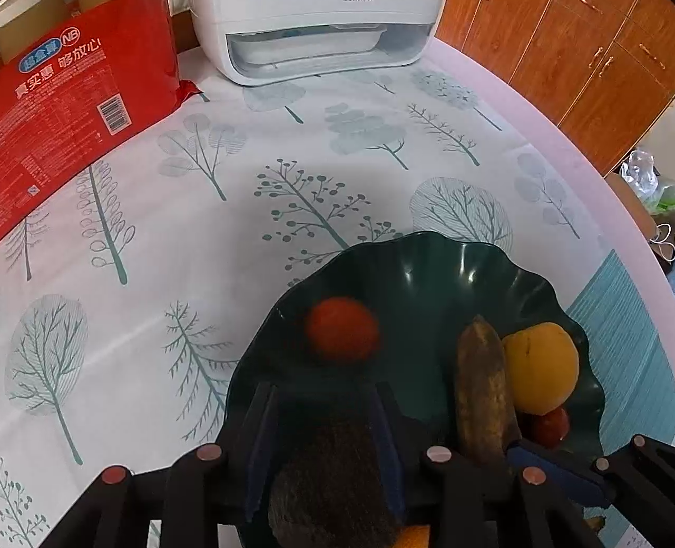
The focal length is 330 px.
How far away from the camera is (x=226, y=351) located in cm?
17.2

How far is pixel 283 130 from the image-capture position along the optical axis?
0.255m

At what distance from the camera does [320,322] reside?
0.160 metres

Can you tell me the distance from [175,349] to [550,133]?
0.468 meters

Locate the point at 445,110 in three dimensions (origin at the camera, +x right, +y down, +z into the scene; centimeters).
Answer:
(11.5, -17.6, 30.0)

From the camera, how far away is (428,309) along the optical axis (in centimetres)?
18.6

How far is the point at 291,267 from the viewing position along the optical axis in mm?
199

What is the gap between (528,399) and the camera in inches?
5.63

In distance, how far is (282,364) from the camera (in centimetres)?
15.4

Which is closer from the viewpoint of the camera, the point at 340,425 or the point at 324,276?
the point at 340,425

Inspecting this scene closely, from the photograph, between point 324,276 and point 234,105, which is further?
point 234,105

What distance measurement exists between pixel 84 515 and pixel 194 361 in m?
0.132

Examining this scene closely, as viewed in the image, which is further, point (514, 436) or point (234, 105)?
point (234, 105)

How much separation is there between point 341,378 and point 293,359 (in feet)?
0.092

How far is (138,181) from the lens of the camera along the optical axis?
220mm

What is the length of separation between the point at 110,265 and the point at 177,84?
0.622 ft

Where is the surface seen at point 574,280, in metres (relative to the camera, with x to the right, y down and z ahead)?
(0.205, -0.001, 0.227)
